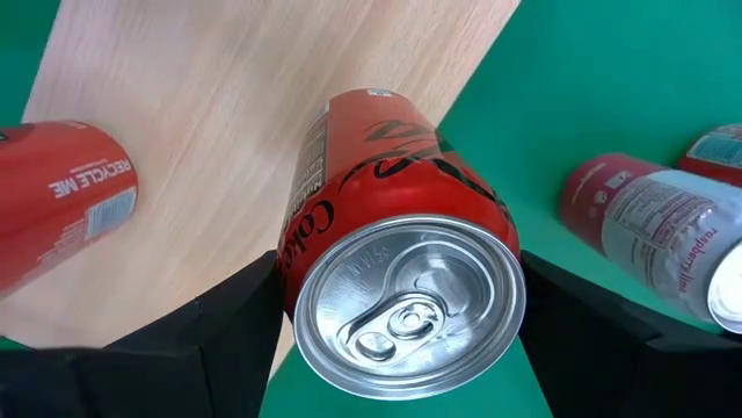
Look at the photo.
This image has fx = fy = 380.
the red cola can at x=400, y=267 separation from fingertips ... 0.02 metres
the lid at x=410, y=305 distance (gripper tips) ... 0.02 metres
